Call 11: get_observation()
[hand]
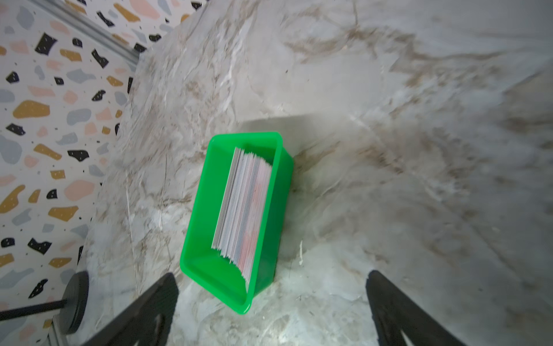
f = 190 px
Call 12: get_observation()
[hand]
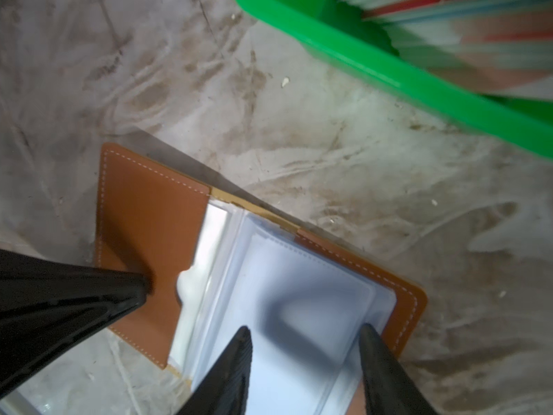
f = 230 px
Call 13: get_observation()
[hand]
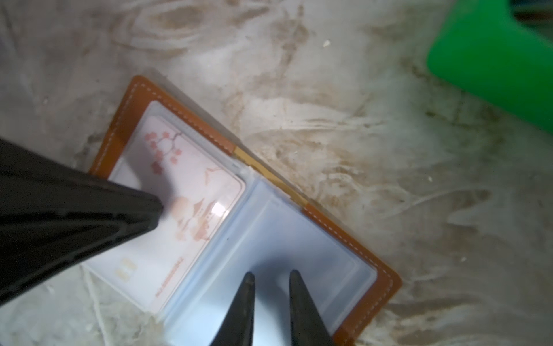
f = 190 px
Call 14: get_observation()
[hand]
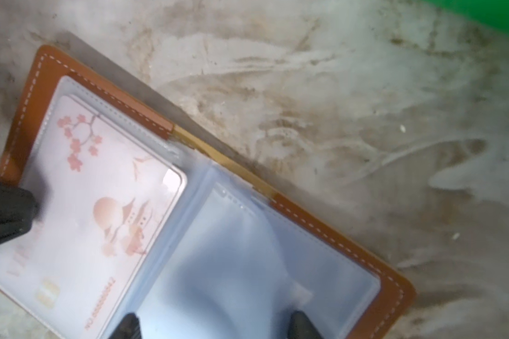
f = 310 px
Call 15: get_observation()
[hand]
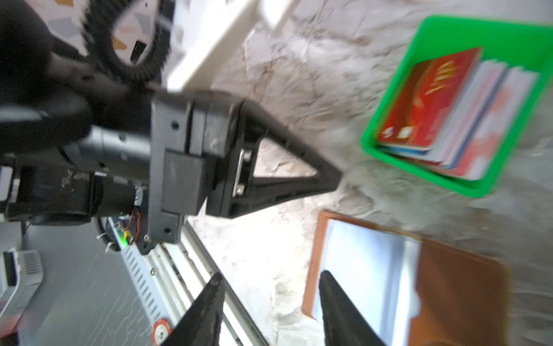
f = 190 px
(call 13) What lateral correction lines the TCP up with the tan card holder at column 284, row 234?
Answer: Right: 0.007m
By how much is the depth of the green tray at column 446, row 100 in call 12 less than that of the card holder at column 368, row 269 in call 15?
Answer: 0.141m
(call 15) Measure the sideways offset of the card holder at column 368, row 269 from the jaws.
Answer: Right: 0.097m
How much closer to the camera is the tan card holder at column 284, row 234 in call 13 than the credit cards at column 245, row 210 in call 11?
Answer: 0.062m
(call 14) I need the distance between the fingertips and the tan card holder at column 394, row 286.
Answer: 0.068m
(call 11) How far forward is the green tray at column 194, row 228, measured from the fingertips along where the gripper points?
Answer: 0.092m
